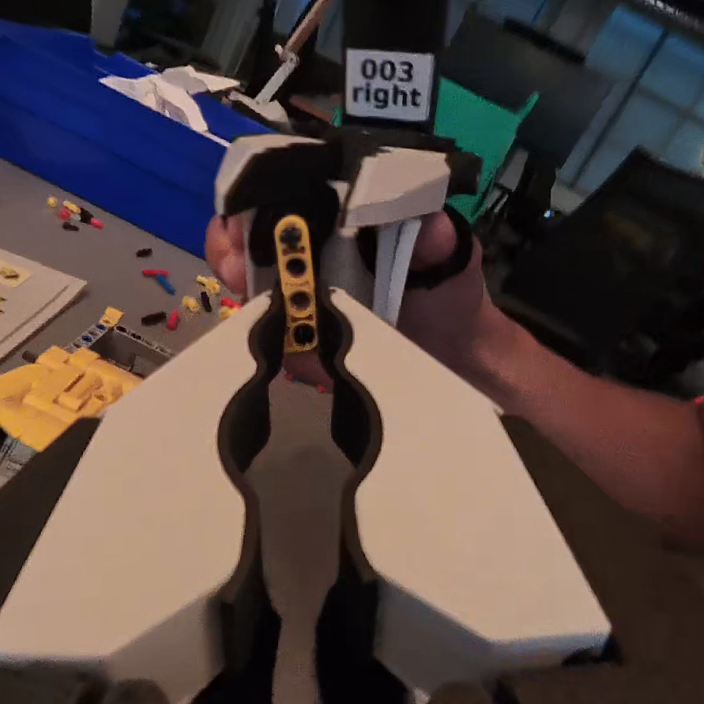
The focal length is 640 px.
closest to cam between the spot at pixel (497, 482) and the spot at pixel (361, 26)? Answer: The spot at pixel (497, 482).
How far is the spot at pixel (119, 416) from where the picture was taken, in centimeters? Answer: Roughly 9 centimeters.
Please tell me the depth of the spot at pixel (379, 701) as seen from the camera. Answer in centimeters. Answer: Roughly 24 centimeters.
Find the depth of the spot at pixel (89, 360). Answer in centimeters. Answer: Roughly 24 centimeters.
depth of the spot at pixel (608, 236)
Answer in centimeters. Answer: Roughly 144 centimeters.
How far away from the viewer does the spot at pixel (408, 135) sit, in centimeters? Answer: Roughly 26 centimeters.
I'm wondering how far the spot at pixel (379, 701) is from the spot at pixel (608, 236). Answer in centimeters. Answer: Roughly 137 centimeters.
